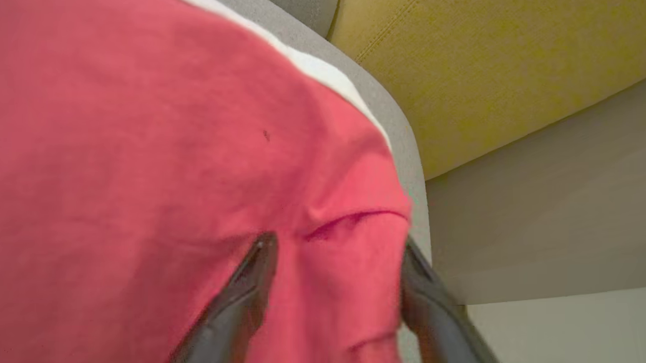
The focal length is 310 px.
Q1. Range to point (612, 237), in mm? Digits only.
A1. 347

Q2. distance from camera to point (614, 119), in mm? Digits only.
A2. 382

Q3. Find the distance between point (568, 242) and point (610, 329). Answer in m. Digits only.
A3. 0.240

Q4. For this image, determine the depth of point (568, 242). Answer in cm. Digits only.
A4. 38.4

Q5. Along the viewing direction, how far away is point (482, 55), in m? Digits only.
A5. 0.350

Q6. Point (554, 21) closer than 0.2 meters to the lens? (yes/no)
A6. No.

